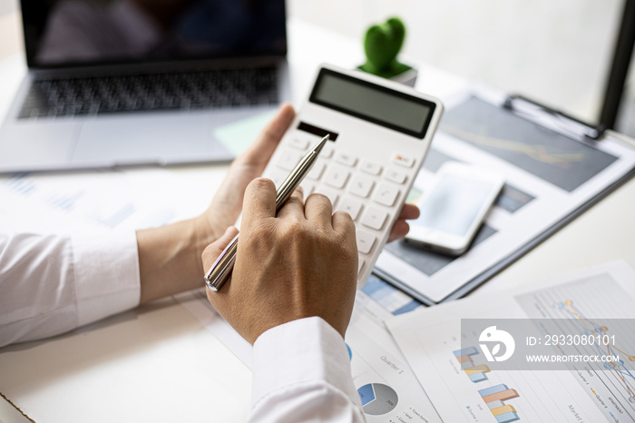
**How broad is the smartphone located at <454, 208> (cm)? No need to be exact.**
To fit around the smartphone located at <454, 208>, the fingers should spread 6 centimeters.

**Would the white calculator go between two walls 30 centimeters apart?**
yes

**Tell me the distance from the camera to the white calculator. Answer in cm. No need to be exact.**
Relative to the camera, the white calculator sits at a depth of 73 centimeters.

